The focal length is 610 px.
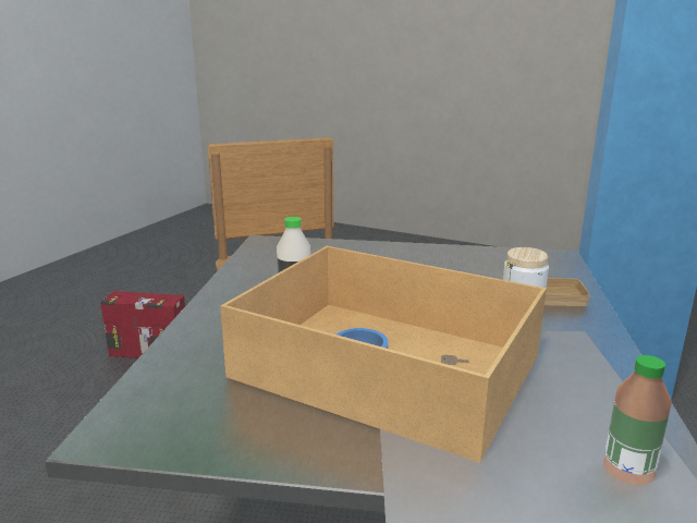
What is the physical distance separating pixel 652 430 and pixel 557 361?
0.29 meters

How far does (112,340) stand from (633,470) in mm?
2062

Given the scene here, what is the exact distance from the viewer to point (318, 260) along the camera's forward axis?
110.6 centimetres

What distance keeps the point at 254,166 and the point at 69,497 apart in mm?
1121

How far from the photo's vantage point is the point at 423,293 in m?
1.06

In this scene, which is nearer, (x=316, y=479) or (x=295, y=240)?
(x=316, y=479)

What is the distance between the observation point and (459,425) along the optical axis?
2.457ft

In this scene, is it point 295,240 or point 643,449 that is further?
point 295,240

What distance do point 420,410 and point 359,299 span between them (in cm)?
38.3

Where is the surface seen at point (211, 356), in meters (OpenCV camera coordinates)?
(-0.222, 0.155, 0.994)

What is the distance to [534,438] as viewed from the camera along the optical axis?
0.80m

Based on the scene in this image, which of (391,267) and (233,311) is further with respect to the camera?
(391,267)

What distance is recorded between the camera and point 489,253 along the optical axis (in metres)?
1.45

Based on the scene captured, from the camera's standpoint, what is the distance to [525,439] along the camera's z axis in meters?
0.79

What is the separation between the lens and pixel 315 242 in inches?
59.89

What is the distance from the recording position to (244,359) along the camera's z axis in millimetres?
900

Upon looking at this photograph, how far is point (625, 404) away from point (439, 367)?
8.37 inches

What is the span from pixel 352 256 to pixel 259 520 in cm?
87.6

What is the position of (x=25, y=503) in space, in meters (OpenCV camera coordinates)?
(-0.872, 0.655, 1.650)

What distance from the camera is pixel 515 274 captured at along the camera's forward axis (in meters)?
1.00

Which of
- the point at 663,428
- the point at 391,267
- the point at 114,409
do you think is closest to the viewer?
the point at 663,428

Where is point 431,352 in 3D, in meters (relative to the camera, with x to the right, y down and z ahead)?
(0.136, 0.149, 0.999)

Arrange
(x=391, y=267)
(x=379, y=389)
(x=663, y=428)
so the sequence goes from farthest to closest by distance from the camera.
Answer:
(x=391, y=267), (x=379, y=389), (x=663, y=428)
